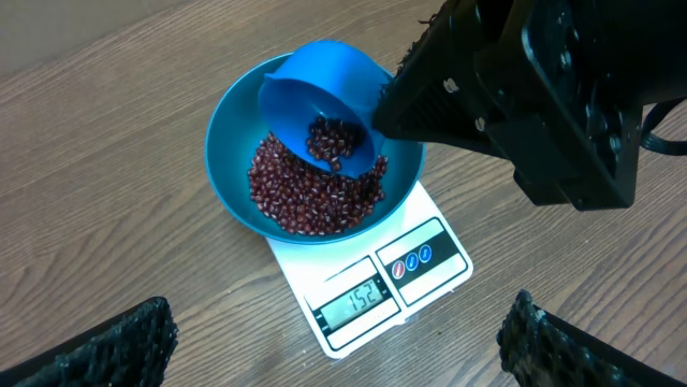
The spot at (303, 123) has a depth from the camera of 24.6 centimetres.
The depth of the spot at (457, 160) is 36.9 centimetres.
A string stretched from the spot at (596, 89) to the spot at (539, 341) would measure 6.8 centimetres.
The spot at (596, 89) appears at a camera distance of 9.4 centimetres.
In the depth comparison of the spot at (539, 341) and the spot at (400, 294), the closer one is the spot at (539, 341).
